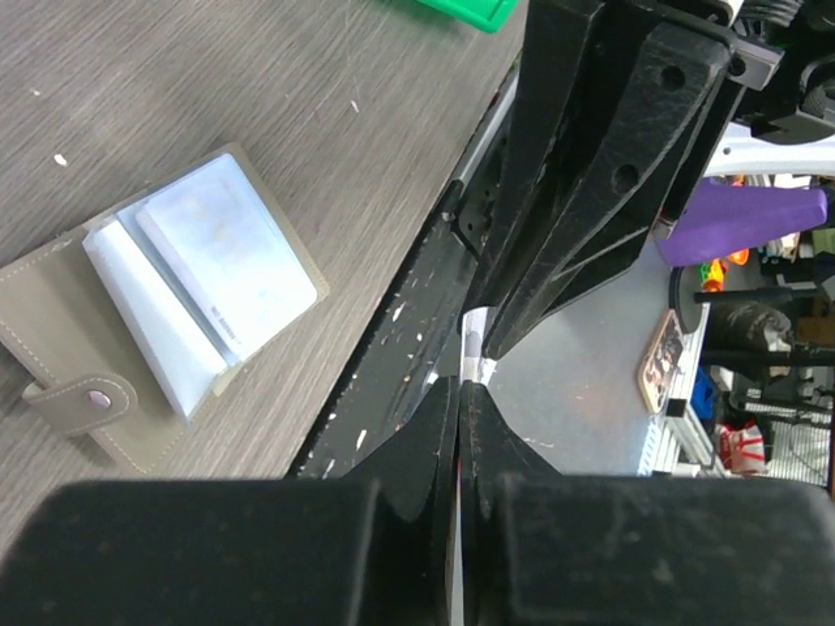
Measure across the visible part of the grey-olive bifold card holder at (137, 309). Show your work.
True size ≈ 15.4 cm
Edges: (25, 399), (297, 238)
Size in pixels = √((297 − 25)² + (399 − 238)²) = 316 px
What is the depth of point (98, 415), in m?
0.206
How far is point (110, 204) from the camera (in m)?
0.269
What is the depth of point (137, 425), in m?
0.245
